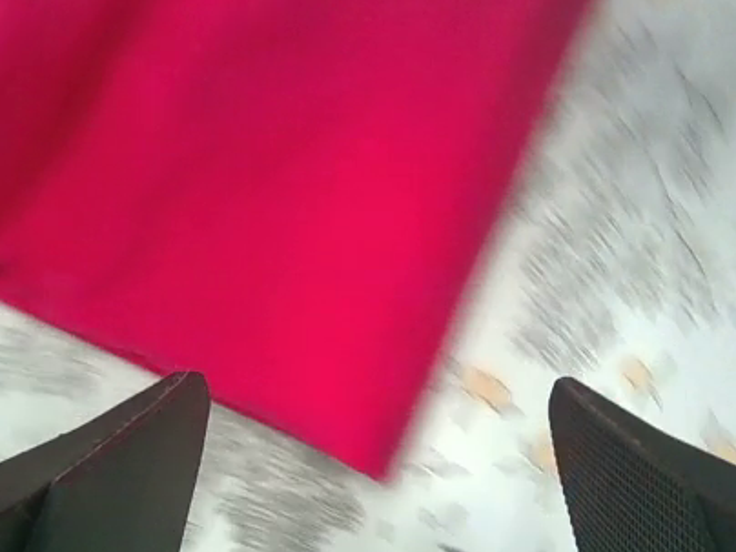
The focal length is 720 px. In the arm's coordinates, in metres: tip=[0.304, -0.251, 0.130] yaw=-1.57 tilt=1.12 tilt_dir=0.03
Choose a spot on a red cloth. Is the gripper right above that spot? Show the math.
Red cloth: at (204, 112)
Spot straight below the gripper: (391, 428)
Error right in the image ≈ -0.073 m
Error up in the image ≈ 0.121 m
Image right, in the arm's axes = (cos(yaw), sin(yaw)) = (cos(-1.57), sin(-1.57)) = (0.001, -1.000)
Image up, in the arm's axes = (-sin(yaw), cos(yaw)) = (1.000, 0.001)
Move = error right × image right + error up × image up = -0.073 × (0.001, -1.000) + 0.121 × (1.000, 0.001) = (0.121, 0.073) m
Goal = tip + move = (0.304, -0.251) + (0.121, 0.073) = (0.425, -0.178) m
Distance to move = √(0.121² + 0.073²) = 0.141 m
Lined up (within 0.02 m)? 0.141 ≥ 0.02, so no
